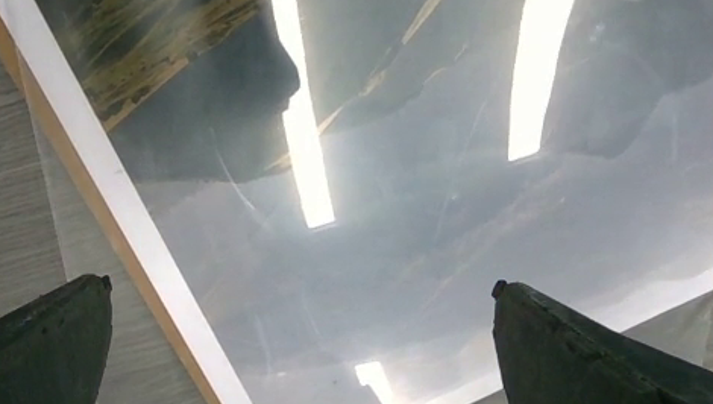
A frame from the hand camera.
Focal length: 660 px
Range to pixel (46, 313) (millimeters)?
112 mm

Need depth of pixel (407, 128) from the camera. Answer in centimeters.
26.2 cm

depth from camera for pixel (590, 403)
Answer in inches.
3.9 in

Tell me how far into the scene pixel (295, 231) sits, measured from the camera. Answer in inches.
10.5 in

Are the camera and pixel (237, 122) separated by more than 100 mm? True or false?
True

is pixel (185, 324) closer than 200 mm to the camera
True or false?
False

